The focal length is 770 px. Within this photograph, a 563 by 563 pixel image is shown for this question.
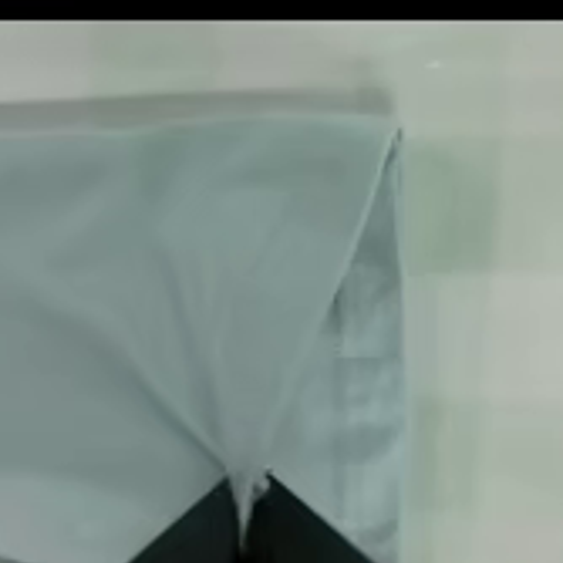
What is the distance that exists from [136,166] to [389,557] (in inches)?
6.06

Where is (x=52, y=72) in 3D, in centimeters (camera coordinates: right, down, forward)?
(-7.0, -6.3, 23.8)

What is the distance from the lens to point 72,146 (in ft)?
0.77

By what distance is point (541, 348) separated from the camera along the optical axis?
23.6 centimetres

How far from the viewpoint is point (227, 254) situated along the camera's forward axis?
0.24 metres

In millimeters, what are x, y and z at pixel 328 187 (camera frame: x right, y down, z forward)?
(14, -28, 231)

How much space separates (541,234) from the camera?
0.23 m

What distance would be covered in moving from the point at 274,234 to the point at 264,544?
3.96 inches

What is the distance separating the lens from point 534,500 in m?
0.25

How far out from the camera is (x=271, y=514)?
0.16 m

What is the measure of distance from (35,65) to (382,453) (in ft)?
0.53

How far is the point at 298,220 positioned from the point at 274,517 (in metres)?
0.10

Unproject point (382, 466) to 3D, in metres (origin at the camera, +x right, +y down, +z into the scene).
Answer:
(0.033, 0.060, 0.249)

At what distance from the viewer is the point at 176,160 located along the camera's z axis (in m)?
0.23

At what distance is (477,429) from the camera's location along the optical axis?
0.24 meters

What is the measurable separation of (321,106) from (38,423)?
13.7 centimetres

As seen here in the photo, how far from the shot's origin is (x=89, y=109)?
23.7 cm

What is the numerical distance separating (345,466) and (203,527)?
103mm
